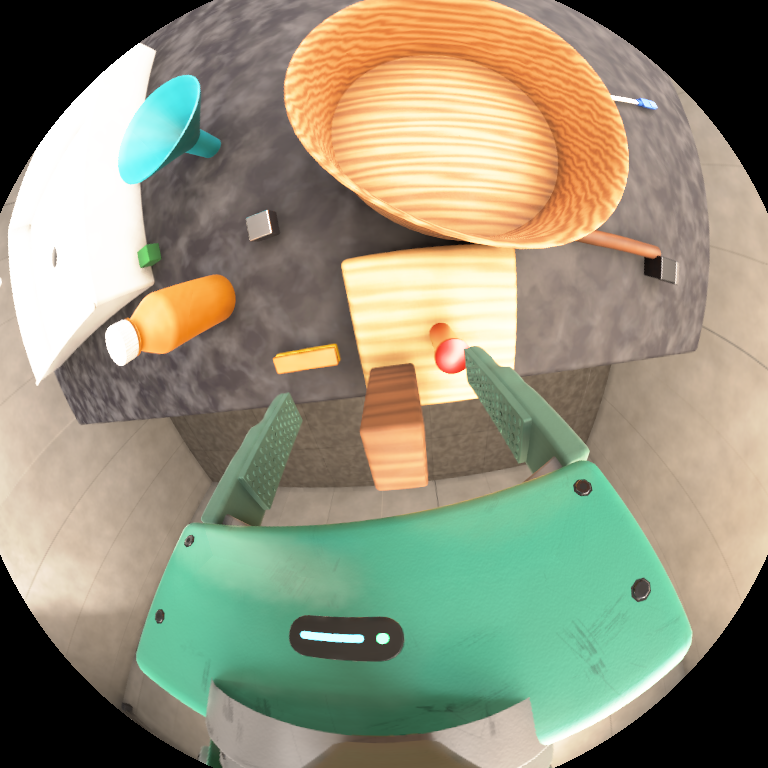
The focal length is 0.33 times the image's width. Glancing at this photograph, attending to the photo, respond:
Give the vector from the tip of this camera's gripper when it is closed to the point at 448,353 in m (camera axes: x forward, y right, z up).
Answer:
(0.030, 0.050, 0.024)

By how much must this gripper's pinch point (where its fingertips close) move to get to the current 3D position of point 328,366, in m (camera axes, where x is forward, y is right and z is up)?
(0.152, -0.063, 0.023)

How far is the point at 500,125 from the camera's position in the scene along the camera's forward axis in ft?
0.475

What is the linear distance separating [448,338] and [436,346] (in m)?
0.017

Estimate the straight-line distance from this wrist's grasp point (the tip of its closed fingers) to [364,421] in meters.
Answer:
0.038

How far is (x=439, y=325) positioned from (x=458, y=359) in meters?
0.051

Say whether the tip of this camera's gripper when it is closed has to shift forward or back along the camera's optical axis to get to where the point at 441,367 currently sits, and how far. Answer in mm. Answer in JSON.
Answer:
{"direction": "forward", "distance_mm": 38}

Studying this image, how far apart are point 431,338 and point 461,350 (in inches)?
1.76

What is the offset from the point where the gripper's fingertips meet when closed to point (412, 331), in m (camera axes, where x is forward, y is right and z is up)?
(0.082, 0.030, 0.050)

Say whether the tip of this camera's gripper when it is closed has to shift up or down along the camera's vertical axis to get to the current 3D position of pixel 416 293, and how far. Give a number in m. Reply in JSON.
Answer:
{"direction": "up", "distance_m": 0.081}

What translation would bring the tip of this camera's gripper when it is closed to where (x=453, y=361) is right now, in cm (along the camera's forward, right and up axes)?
(3.2, 5.4, 1.8)

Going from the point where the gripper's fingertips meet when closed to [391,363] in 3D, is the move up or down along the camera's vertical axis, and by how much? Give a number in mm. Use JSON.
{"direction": "up", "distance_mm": 22}

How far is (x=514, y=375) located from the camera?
9.8 centimetres

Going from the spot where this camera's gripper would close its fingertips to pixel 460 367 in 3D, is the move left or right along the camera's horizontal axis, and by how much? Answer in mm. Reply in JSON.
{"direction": "right", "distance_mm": 61}

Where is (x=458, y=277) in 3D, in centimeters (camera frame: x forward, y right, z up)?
(20.2, 6.5, 9.3)

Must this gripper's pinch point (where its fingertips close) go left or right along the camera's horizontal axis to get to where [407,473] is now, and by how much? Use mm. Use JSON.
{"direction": "right", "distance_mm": 22}

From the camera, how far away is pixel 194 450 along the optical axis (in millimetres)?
1652

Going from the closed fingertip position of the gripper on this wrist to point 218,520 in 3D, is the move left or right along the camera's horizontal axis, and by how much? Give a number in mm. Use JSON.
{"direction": "left", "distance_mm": 54}

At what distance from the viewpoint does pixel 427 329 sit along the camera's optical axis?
0.227m

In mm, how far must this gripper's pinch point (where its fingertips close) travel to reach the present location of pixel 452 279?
126
